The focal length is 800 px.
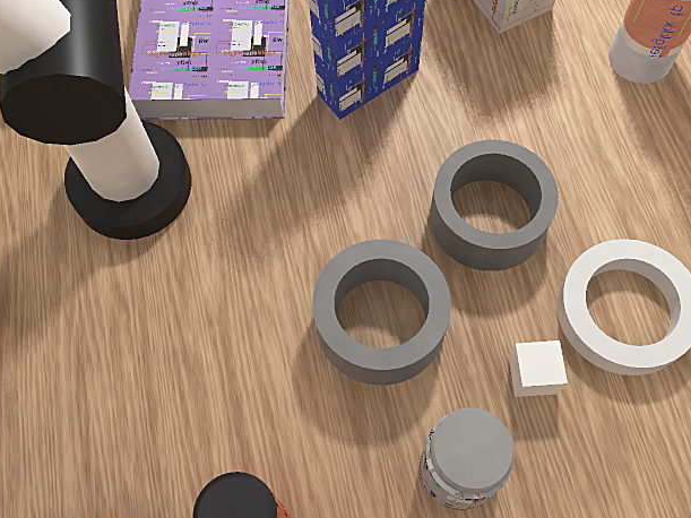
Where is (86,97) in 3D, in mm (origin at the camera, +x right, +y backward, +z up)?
(-174, -534, 108)

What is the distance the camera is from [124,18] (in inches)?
32.16

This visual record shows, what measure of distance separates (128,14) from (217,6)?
0.108 meters

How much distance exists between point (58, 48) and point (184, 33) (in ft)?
0.867

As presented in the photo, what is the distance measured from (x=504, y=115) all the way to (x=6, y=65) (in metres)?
0.446

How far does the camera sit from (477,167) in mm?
710

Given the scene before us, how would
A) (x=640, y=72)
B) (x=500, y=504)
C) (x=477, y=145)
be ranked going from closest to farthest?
1. (x=500, y=504)
2. (x=477, y=145)
3. (x=640, y=72)

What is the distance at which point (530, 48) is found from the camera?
0.790 meters

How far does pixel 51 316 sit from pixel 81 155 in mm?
154

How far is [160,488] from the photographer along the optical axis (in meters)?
0.632

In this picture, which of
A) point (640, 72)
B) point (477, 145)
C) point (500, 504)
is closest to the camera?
point (500, 504)

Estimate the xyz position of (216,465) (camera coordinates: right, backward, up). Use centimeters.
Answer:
(-10.3, -63.8, -16.5)

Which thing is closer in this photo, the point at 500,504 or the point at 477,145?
the point at 500,504

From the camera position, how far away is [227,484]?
501 mm

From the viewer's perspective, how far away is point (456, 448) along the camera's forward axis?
54.6 cm

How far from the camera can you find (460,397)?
0.655 metres

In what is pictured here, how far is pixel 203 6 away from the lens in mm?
778

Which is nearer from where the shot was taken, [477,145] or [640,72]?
[477,145]

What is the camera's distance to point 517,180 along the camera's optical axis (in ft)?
2.339

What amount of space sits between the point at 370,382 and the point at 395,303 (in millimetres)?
74

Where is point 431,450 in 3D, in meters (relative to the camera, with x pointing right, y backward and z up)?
(0.059, -0.548, -0.131)

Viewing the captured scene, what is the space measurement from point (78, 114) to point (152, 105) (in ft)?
0.669
